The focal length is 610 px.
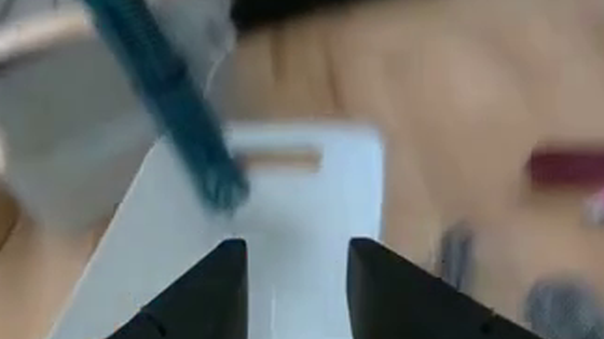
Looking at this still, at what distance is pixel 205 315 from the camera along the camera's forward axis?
74 millimetres

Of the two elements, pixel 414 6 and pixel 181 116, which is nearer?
pixel 181 116

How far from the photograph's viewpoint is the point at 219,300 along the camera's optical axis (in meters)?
0.079

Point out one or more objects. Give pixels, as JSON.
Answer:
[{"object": "white tray", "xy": [288, 218]}]

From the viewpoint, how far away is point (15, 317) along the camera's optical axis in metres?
0.387

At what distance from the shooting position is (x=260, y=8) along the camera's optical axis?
0.576 metres

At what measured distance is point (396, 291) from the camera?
0.274 feet

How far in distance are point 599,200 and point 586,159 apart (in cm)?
3.0

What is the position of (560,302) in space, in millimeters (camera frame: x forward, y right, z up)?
(312, 126, -65)

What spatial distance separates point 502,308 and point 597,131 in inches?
5.78

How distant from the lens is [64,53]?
18.62 inches

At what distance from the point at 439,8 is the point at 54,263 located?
38.3cm

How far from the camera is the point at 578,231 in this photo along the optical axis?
0.346m

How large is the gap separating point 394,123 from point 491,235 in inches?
4.74

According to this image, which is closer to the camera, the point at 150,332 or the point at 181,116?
the point at 150,332

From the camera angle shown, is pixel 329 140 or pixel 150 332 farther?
pixel 329 140

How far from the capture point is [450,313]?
7.7 cm

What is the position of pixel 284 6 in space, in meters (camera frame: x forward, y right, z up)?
(0.576, -0.018, 0.156)
